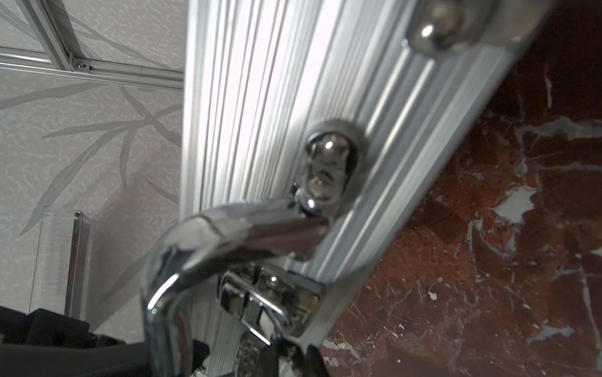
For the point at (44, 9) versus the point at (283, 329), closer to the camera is the point at (283, 329).
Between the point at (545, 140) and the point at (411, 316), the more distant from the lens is the point at (411, 316).
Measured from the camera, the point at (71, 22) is 53.1 centimeters away.
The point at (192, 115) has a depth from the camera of 7.2 centimeters.
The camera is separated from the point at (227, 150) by 7.3 centimeters.
